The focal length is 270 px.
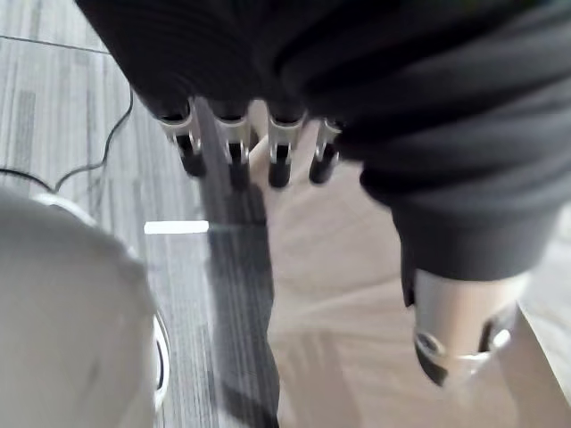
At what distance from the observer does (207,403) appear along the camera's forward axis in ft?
1.705

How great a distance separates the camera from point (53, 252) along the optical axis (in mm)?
184

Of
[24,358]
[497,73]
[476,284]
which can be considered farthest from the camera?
[24,358]

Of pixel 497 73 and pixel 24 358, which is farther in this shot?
pixel 24 358

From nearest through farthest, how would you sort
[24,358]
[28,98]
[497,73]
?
[497,73], [24,358], [28,98]

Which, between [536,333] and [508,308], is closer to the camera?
[508,308]

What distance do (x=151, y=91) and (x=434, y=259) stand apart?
0.101 m

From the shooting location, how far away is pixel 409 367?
0.890ft

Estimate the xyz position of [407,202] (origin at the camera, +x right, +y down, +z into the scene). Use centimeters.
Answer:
(2.6, -0.4, 6.1)

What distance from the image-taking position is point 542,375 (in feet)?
0.543

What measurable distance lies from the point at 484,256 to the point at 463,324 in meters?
0.024

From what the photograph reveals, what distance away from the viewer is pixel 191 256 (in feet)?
1.953

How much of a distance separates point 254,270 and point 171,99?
57.4 cm

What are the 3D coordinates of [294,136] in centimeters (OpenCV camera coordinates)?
(0.1, -4.7, 14.8)

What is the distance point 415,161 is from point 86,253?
0.801ft

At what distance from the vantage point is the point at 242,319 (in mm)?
596

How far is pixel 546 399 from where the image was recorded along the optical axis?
163mm

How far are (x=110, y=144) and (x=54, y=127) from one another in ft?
0.346

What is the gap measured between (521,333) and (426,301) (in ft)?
0.506

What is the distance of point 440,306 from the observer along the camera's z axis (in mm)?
74

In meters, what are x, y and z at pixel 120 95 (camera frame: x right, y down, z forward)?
(-0.414, -0.304, 0.648)

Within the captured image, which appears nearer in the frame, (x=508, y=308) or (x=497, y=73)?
(x=497, y=73)

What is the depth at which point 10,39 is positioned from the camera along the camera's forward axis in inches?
23.04
